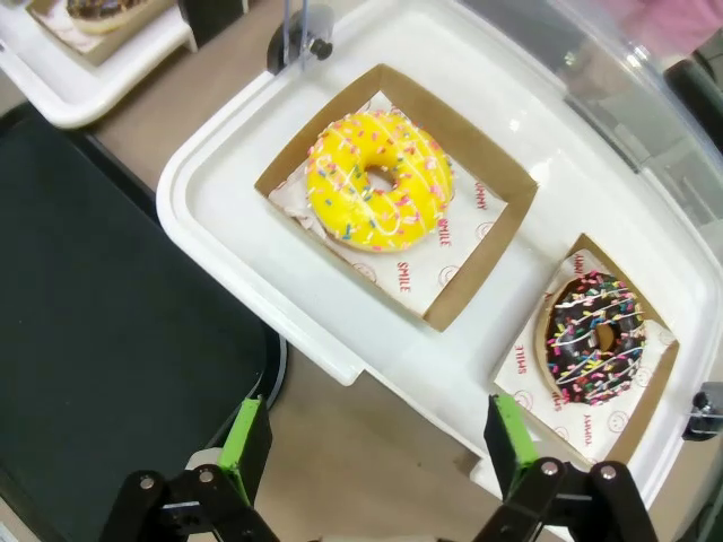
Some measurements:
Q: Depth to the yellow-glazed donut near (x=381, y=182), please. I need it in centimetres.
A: Maybe 26.2 cm.
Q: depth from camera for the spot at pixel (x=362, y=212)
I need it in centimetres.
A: Depth: 23.6 cm.
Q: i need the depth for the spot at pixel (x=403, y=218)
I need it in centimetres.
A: Roughly 24.0 cm.
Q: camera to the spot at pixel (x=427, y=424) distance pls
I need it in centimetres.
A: That's 25.8 cm.
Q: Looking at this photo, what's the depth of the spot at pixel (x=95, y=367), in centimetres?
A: 23.1 cm or so.
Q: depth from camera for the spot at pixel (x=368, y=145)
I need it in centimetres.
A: That's 24.1 cm.
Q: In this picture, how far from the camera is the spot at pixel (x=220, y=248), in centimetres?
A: Close to 23.7 cm.
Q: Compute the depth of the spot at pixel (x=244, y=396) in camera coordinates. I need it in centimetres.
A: Close to 24.4 cm.
